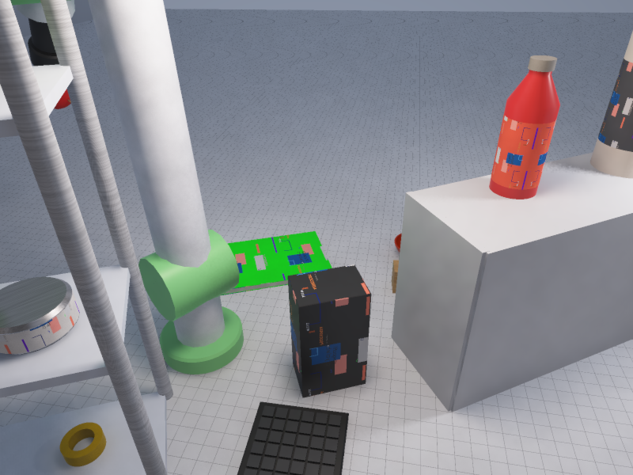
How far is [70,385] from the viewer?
28.42 inches

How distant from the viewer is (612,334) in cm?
74.9

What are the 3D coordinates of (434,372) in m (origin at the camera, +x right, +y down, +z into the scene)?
(0.175, 0.199, 0.685)

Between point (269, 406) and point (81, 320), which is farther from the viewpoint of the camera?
point (269, 406)

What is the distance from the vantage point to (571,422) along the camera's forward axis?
655 millimetres

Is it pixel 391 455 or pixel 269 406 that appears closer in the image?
pixel 391 455

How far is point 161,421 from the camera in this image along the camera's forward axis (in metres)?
0.653

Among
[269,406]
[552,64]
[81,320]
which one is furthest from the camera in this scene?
[269,406]

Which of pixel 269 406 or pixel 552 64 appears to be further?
pixel 269 406

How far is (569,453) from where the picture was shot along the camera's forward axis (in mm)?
616

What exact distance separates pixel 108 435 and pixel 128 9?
540 mm

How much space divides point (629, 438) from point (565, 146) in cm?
111.7

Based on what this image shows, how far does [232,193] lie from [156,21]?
762 mm

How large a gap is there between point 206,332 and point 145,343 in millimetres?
114

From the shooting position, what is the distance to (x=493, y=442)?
63.1cm

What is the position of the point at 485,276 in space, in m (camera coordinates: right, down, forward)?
(0.197, 0.046, 0.541)

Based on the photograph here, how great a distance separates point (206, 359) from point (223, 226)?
458 mm

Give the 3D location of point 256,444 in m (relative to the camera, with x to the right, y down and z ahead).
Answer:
(-0.079, 0.274, 0.615)

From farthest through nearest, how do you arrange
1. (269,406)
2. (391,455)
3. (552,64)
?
(269,406), (391,455), (552,64)

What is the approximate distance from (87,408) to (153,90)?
0.462 meters

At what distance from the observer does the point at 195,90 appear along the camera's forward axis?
2.147m

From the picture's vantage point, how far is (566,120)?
172.6 centimetres

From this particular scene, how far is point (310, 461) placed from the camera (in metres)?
0.594
